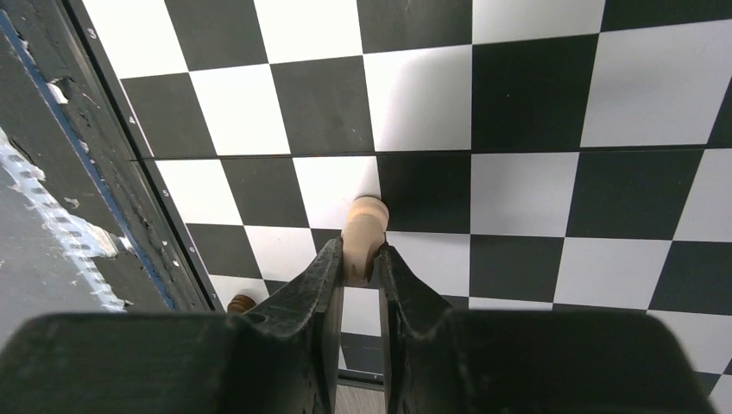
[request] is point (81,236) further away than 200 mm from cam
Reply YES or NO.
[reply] YES
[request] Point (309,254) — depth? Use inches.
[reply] 7.2 in
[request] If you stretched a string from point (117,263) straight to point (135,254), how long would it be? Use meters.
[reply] 0.022 m
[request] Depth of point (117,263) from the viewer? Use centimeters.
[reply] 25.1 cm
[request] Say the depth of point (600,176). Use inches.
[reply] 5.1 in
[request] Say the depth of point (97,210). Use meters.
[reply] 0.227 m
